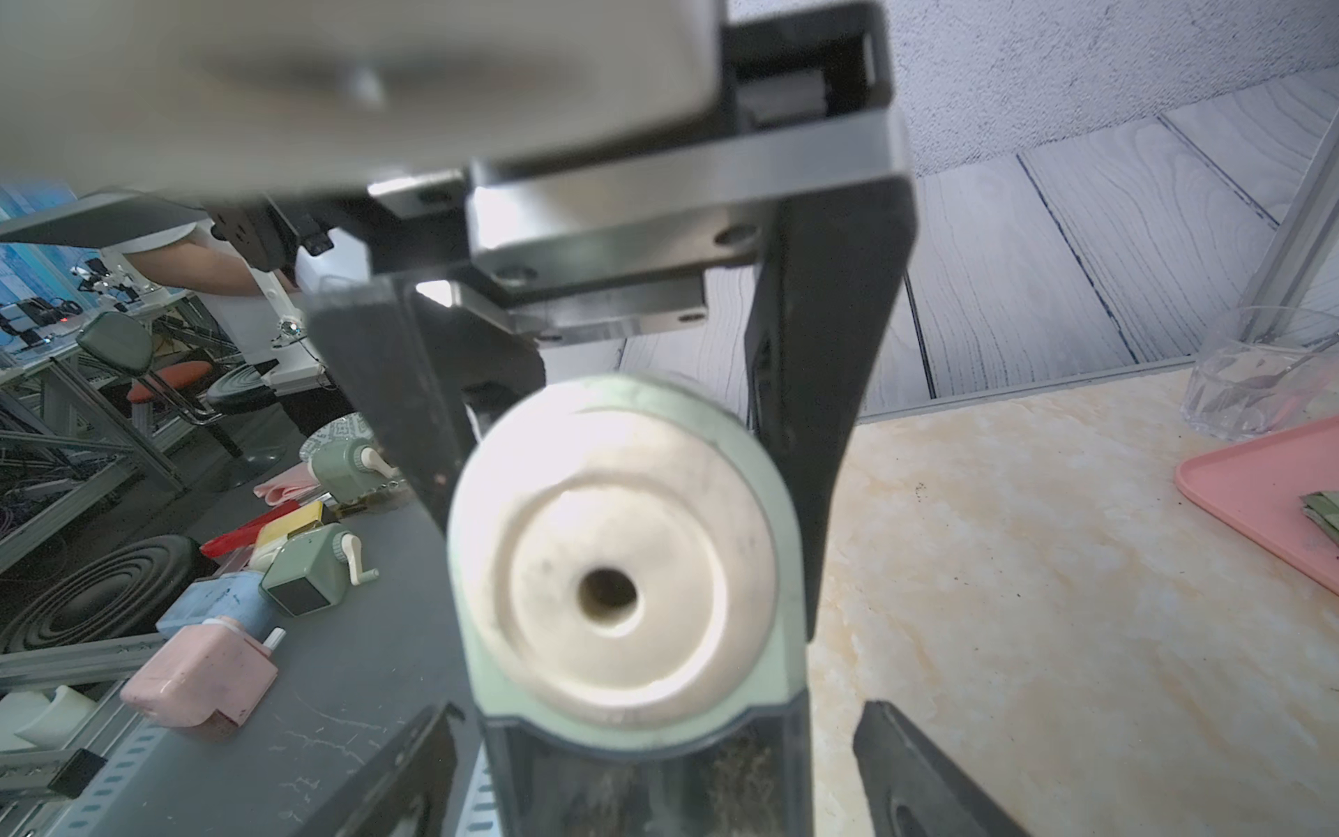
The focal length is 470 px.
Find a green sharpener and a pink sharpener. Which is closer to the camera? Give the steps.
Green sharpener: pixel (309, 579), depth ≈ 48.0 cm
Pink sharpener: pixel (197, 690), depth ≈ 39.0 cm
Comparison: 39.0 < 48.0
Closer to the camera: pink sharpener
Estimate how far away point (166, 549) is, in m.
0.837
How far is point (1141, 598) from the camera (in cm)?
33.4
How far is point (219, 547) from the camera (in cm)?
60.8
